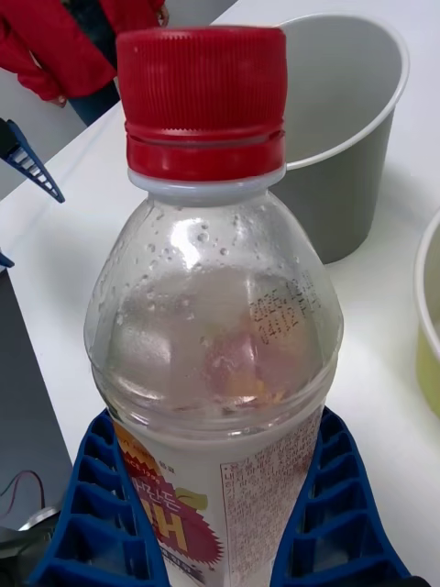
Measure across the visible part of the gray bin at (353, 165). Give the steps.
Physical size ≈ 27.0 cm
Edge pixels: (333, 262), (346, 15)
Apparent size = √((346 - 333)² + (262 - 15)²) = 247 px
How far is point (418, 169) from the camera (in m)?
0.507
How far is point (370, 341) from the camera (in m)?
0.440
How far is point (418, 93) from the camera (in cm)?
55.5
